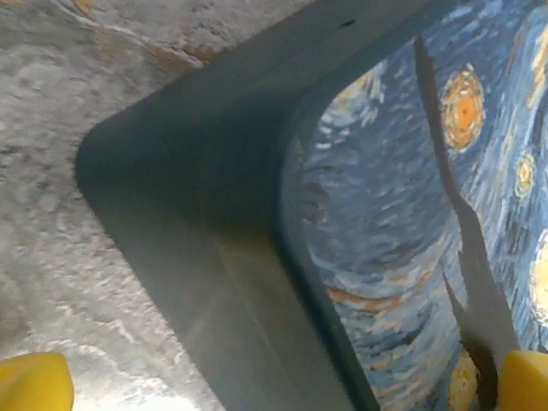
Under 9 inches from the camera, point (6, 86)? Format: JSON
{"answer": true}
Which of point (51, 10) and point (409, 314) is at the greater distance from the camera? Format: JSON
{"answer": "point (51, 10)"}
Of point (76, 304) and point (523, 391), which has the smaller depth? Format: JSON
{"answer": "point (523, 391)"}
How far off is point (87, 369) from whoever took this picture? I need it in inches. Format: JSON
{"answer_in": 4.5}
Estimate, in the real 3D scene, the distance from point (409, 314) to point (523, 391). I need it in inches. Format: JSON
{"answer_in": 1.2}
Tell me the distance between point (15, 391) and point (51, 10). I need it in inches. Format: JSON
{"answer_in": 3.1}
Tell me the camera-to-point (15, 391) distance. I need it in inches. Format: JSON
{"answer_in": 3.0}
